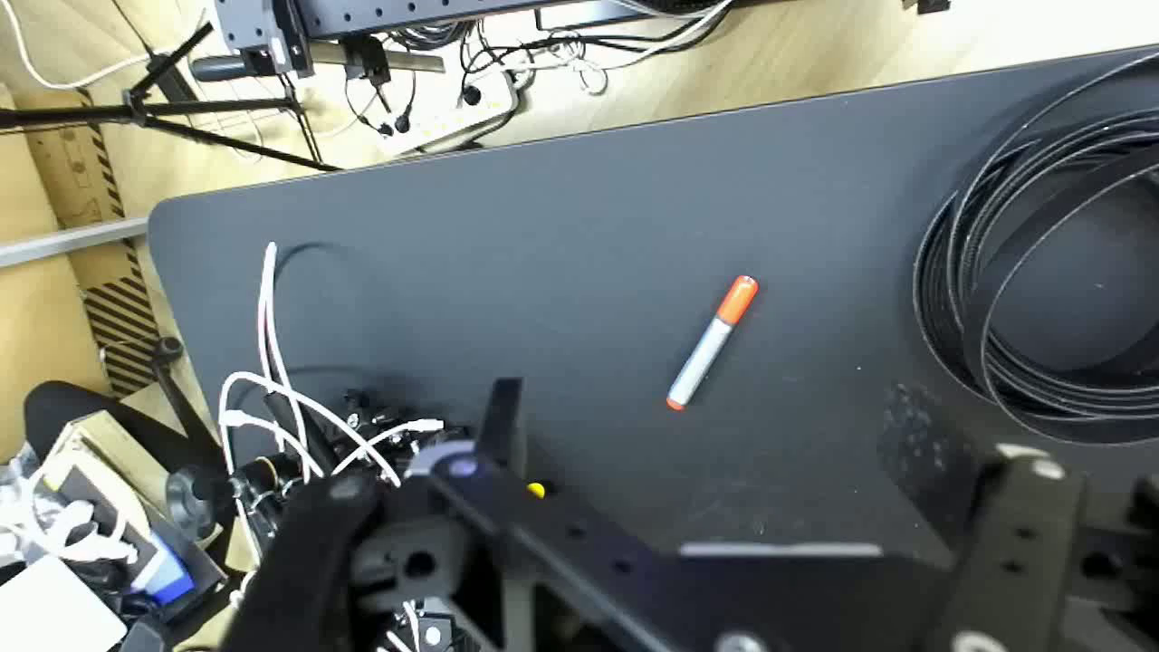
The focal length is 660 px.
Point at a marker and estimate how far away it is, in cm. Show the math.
Location: (734, 304)
Endpoints: (672, 407), (751, 277)
Apparent size = sqrt((751 - 672)^2 + (407 - 277)^2) = 152 px
True size: about 13.1 cm
Distance from the camera = focal length * true size / apparent size = 660 * 13.1 / 152 = 56.9 cm
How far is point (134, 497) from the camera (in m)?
1.253
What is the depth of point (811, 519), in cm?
59.1
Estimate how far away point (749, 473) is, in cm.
59.3
